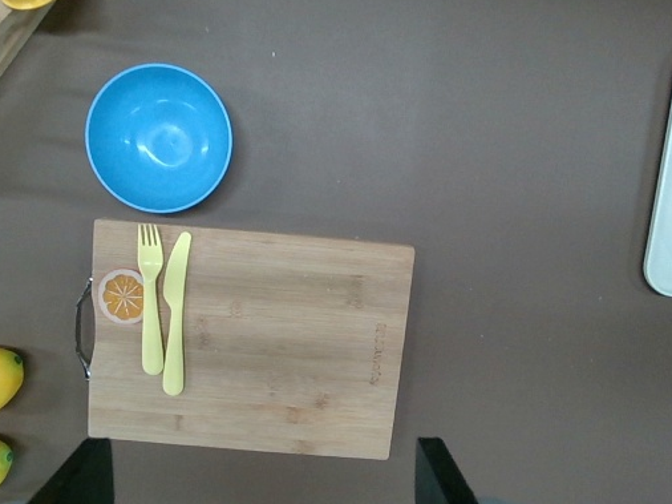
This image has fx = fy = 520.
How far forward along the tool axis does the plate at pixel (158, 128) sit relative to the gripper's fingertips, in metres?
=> 0.358 metres
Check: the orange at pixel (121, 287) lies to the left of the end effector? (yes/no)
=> yes
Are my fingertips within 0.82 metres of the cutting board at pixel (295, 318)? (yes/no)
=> yes
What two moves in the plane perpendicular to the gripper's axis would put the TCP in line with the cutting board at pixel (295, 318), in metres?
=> right by 0.007 metres; down by 0.038 metres
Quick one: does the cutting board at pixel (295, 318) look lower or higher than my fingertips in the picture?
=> higher
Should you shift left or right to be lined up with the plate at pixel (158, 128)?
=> left
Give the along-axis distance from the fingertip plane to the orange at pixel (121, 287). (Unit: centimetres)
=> 36.5 centimetres
